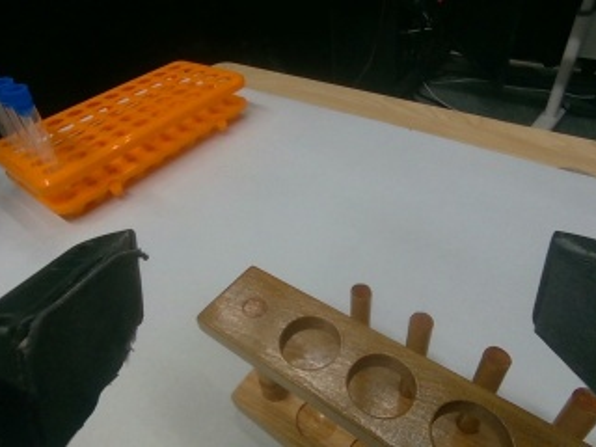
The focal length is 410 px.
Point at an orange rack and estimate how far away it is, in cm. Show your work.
Location: (116, 135)
Endpoints: (22, 185), (243, 83)
Size in the image = √((243 - 22)² + (185 - 83)²) = 243 px
Actual size ≈ 23.8 cm
Depth = focal length × actual size / size in the image = 410 × 23.8 / 243 = 40.2 cm
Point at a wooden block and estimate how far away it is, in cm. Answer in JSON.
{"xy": [393, 397], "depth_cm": 13.3}
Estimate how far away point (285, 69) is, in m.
1.625
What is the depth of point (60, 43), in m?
1.037
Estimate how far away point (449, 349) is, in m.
0.233
